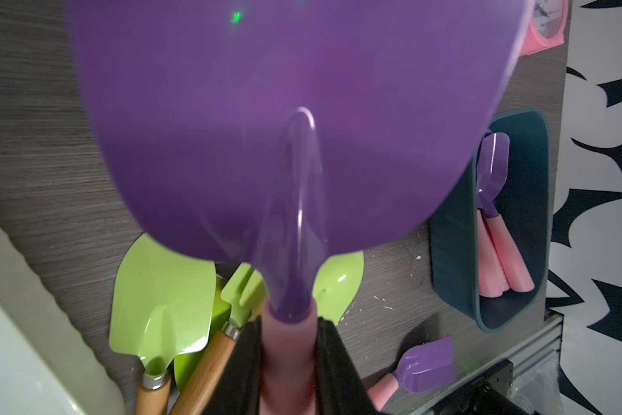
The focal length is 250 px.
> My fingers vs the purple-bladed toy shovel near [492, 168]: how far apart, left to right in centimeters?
28.0 right
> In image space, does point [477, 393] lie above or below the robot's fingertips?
below
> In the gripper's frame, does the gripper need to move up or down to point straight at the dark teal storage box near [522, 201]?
down
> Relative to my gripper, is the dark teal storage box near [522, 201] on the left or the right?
right
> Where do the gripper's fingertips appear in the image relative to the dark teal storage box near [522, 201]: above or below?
below
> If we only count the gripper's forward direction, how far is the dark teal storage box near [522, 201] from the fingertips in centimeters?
24.5
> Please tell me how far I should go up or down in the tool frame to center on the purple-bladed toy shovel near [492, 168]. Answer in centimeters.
3.6 down
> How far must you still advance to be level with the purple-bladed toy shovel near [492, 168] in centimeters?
25.4
